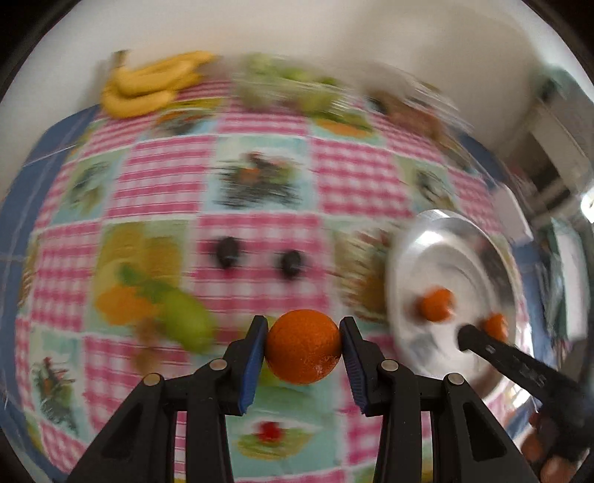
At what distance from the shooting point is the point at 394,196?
0.848 ft

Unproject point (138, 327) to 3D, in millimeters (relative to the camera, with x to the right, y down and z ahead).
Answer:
(-139, 56, 153)

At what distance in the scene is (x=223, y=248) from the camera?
17.3cm

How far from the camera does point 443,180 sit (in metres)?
0.299

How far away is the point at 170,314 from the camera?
0.453ft

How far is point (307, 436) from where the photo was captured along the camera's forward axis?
14.6cm

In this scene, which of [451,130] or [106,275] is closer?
[106,275]

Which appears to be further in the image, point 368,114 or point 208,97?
point 368,114

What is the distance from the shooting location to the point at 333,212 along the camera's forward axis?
0.230m

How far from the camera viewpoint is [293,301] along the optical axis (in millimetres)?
190

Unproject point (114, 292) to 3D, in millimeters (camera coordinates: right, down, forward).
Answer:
(-173, 29, 158)

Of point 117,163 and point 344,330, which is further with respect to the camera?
point 117,163

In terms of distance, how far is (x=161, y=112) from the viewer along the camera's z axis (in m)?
0.256

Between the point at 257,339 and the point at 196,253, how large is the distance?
0.415 feet

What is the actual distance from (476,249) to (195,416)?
337 mm

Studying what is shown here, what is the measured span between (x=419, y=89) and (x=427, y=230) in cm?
27.4

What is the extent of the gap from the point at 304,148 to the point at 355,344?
243 mm
